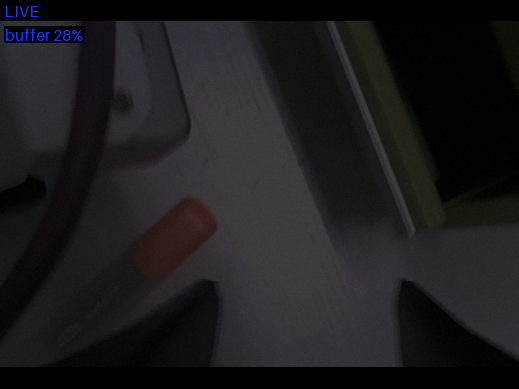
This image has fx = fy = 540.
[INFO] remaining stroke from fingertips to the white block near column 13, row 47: 3 cm
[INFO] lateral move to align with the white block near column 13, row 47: left: 7 cm
